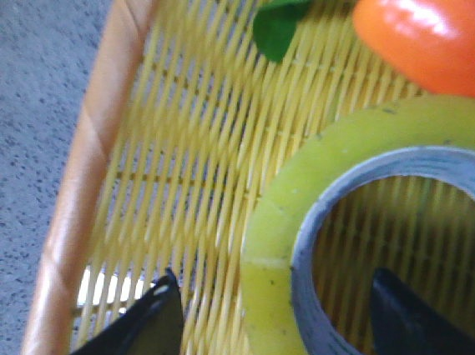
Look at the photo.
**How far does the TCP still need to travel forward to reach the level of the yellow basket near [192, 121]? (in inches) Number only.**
2.6

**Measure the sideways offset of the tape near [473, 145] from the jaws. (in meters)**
right by 0.062

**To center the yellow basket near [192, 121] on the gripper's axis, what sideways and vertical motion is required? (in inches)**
left by 1.2, then up by 1.6

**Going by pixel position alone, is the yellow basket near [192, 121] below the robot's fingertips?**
no

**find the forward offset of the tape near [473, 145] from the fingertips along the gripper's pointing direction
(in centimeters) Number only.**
2.3

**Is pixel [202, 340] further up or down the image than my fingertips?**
down

